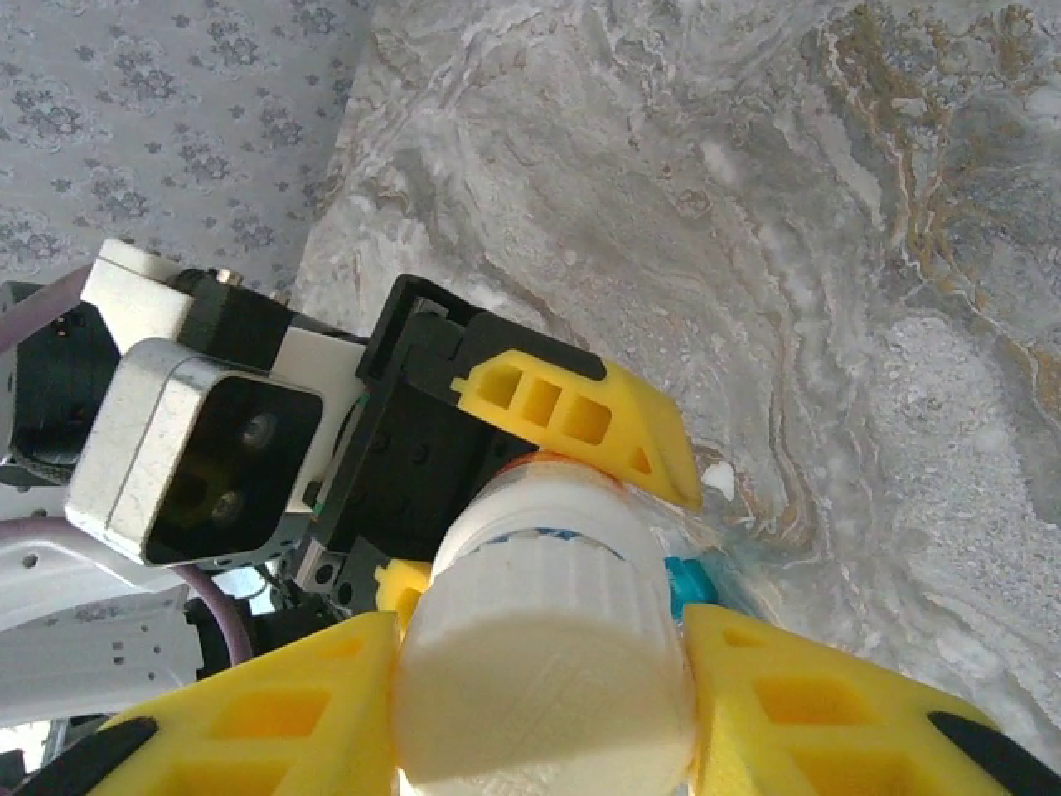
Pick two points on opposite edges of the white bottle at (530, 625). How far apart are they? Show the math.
Actual span ≈ 3.3 cm
Endpoints: (411, 625), (673, 625)
Apparent span = 673 - 411 = 262 px
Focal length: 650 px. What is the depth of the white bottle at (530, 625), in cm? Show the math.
Depth = focal length × actual span / apparent span = 650 × 3.3 / 262 = 8.2 cm
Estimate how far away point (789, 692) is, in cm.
7.1
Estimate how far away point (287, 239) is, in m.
0.736
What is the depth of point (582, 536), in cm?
9.7
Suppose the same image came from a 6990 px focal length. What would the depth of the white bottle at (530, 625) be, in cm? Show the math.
Depth = focal length × actual span / apparent span = 6990 × 3.3 / 262 = 88.0 cm
